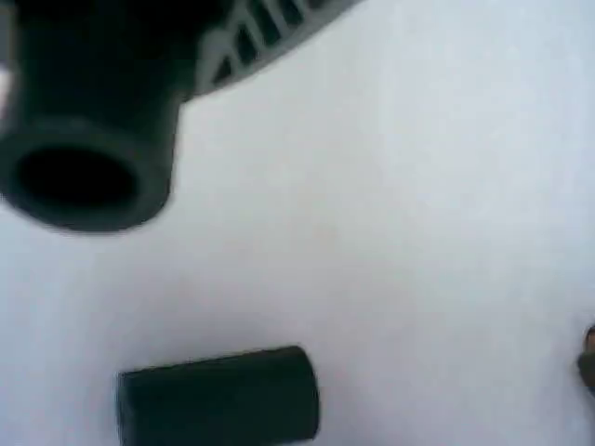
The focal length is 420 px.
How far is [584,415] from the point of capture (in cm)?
18.8

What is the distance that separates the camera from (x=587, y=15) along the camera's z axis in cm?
17.0

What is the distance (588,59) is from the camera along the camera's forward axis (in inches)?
6.79

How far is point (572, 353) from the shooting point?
0.612ft

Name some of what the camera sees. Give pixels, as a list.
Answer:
- sleeve [88, 158]
